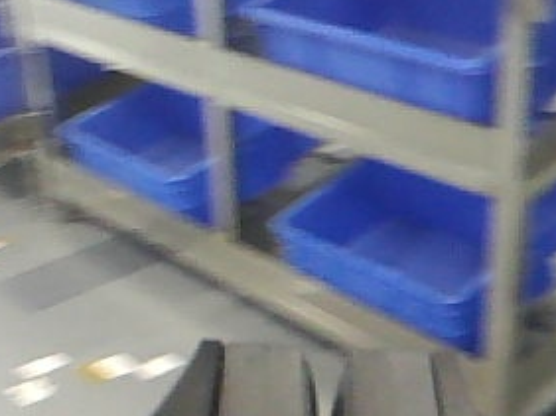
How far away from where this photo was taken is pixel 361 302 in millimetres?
1679

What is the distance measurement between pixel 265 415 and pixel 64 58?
2.271 m

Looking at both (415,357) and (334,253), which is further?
(334,253)

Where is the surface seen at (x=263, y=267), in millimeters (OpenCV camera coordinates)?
(-25, 110, 1814)

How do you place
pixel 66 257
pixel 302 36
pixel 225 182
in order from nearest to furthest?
pixel 302 36 → pixel 225 182 → pixel 66 257

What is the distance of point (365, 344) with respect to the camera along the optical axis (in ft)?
5.395

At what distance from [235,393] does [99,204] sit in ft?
6.917

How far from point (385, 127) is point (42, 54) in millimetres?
986

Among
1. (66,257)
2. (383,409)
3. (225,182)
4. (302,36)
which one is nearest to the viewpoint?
(383,409)

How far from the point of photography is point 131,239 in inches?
88.17

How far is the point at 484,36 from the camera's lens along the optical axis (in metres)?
1.689

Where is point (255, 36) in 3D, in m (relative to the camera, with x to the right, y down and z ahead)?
(-0.038, -0.297, 1.704)

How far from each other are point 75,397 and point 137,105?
754 millimetres

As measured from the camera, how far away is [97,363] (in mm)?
1787

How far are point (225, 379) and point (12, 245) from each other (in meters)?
2.185

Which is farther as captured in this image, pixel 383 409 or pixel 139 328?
pixel 139 328

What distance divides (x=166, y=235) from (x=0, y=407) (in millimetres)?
507

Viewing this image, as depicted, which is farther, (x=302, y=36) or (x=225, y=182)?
(x=225, y=182)

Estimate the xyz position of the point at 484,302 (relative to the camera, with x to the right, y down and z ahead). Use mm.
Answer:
(327, 150, 1549)

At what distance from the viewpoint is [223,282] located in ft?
6.765

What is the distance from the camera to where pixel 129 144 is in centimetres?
219.0

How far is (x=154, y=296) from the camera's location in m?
2.009

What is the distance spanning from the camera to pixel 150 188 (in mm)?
2010
